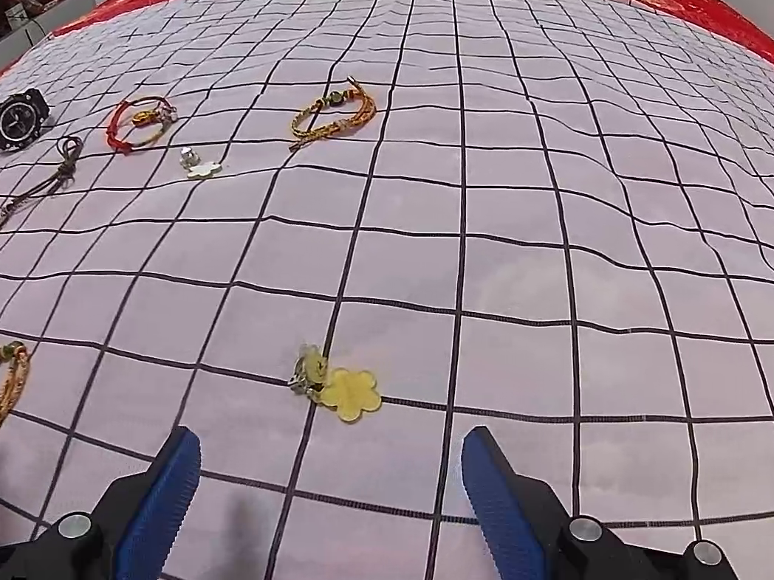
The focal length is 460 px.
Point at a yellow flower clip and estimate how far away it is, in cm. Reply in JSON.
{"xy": [351, 394], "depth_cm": 15.5}
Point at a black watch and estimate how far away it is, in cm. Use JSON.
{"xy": [18, 121], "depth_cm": 32.2}
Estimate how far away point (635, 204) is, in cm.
19.3
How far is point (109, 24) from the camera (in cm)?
58.0
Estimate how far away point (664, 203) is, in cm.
19.2
